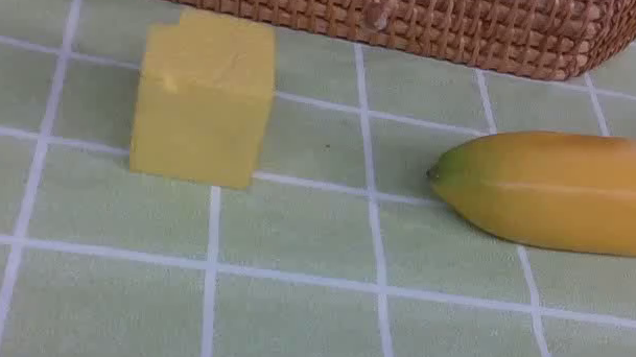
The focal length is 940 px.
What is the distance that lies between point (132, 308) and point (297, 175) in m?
0.075

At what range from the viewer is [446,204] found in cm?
29.9

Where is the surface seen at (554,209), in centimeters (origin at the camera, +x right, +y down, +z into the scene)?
(6.9, 0.9, 27.2)

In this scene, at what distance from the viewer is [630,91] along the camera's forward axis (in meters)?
0.383

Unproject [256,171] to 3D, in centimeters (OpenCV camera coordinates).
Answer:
(-1.8, -0.2, 28.3)

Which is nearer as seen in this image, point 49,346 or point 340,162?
point 49,346

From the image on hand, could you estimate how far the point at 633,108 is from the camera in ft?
1.229

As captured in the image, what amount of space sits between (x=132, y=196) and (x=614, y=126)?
19.6 cm

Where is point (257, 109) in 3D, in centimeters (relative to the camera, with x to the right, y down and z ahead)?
(-1.6, -1.8, 25.2)

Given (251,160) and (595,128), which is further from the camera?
(595,128)

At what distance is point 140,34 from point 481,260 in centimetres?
13.1

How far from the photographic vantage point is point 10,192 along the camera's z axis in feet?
0.813

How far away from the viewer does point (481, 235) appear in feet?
0.962

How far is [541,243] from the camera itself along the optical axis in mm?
285

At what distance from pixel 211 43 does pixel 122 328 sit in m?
0.081

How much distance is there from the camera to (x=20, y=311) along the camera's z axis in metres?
0.222

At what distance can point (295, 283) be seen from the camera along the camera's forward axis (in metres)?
0.255

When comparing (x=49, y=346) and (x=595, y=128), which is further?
(x=595, y=128)

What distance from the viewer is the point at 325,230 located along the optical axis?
274 millimetres

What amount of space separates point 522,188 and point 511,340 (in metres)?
0.044

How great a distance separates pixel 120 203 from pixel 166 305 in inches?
1.40
